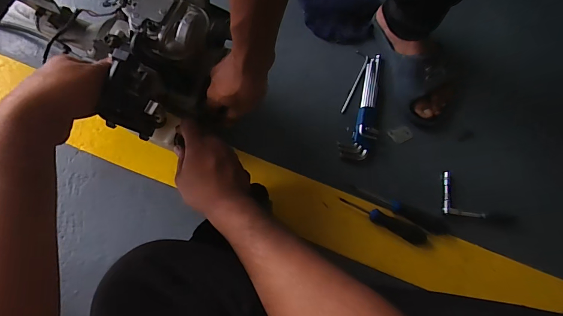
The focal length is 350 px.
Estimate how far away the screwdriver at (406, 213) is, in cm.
59.0
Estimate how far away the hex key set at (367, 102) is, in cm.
62.9
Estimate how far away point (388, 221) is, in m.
0.565
